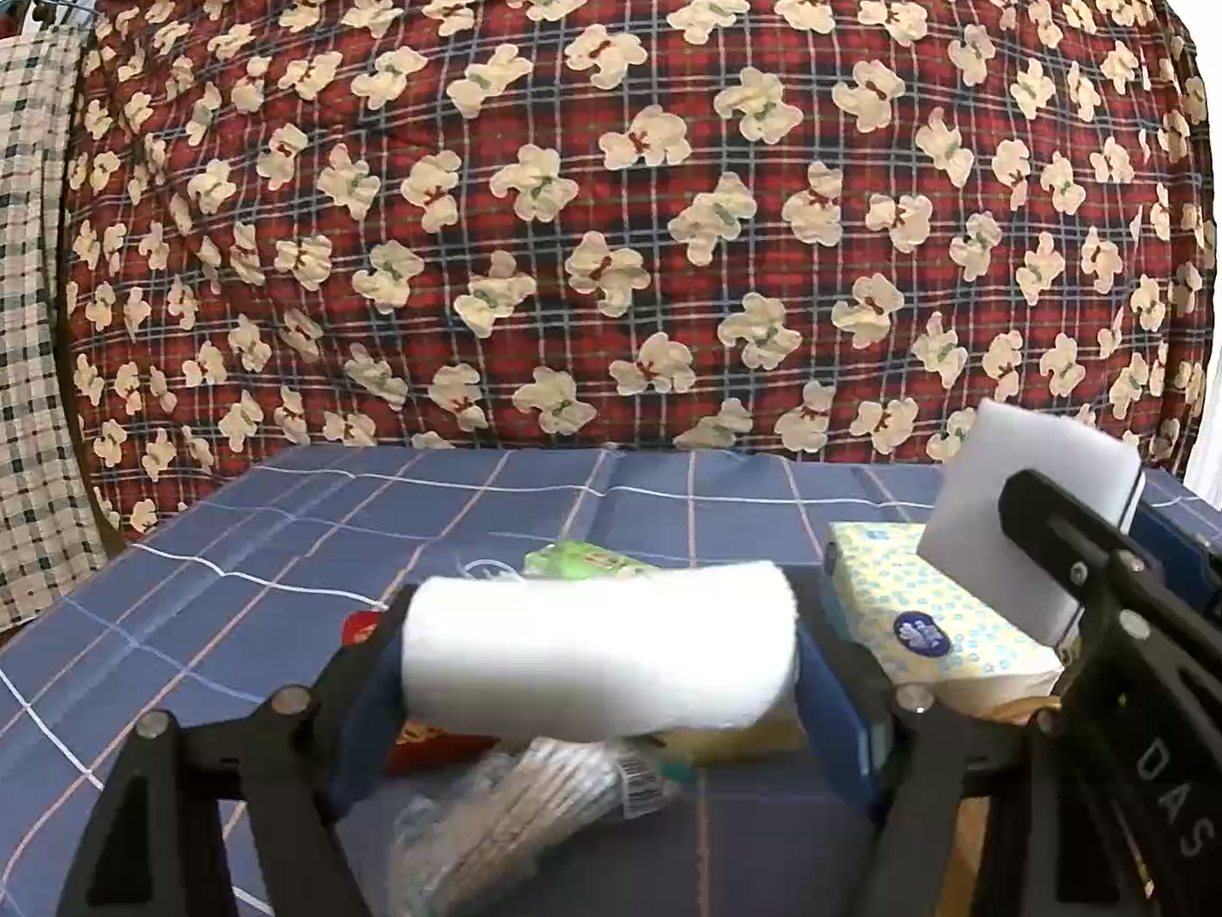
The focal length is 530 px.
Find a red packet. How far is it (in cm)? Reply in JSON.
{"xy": [437, 741], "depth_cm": 16.9}
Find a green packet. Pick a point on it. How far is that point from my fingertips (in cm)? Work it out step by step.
Where the fingertips would meet: at (602, 591), depth ≈ 13.1 cm
Green packet: at (584, 559), depth ≈ 27.6 cm
Ahead = object depth - fingertip depth = 27.6 - 13.1 = 14.5 cm
Right of the fingertips ≈ -1.0 cm
Down from the fingertips ≈ 2.1 cm
Total distance = √(ahead² + right² + down²) = √(14.5² + (-1.0)² + 2.1²) = 14.7 cm
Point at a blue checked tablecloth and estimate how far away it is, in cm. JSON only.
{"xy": [273, 555], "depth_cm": 32.4}
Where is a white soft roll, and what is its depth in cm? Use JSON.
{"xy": [601, 650], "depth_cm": 8.9}
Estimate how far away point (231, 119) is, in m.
0.400
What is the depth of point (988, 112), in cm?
34.5
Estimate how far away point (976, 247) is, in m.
0.402
